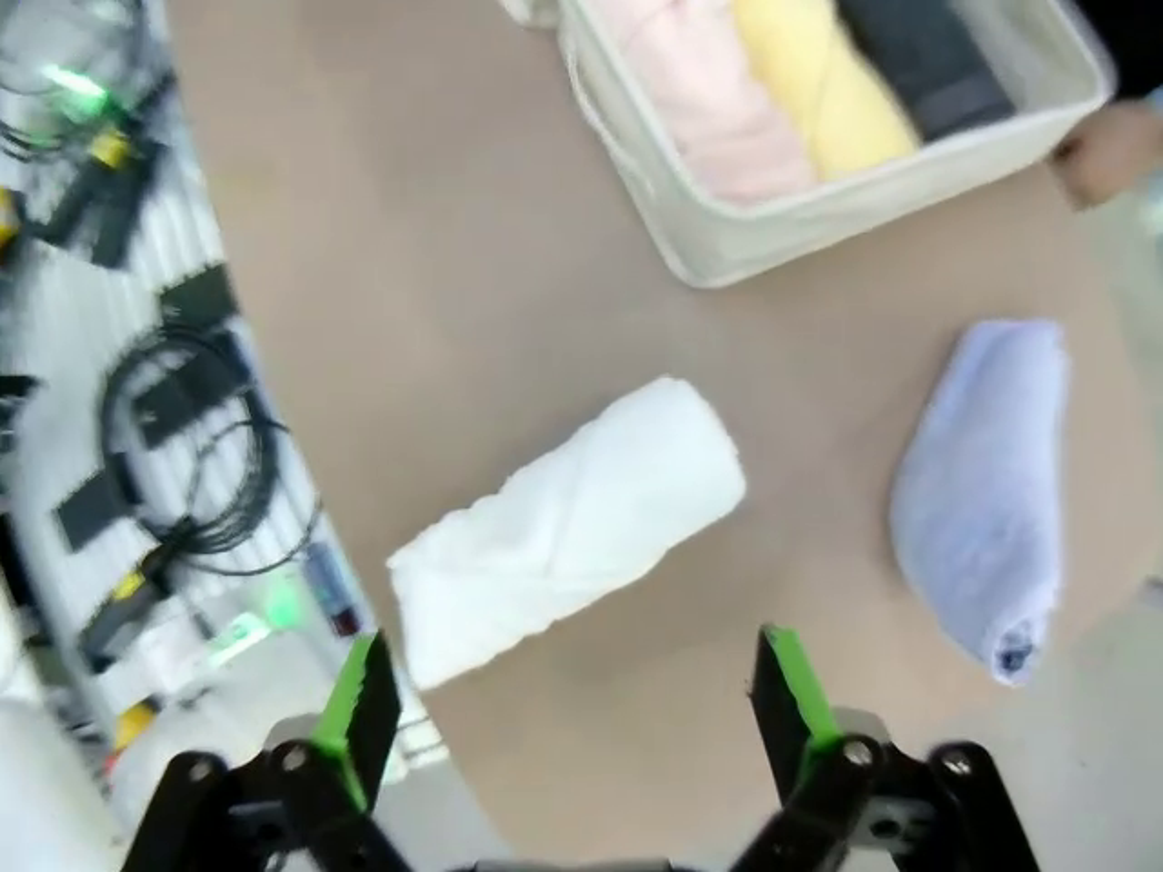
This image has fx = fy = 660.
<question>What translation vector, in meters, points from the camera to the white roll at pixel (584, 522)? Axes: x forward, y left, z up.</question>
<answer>(0.343, -0.001, -0.039)</answer>
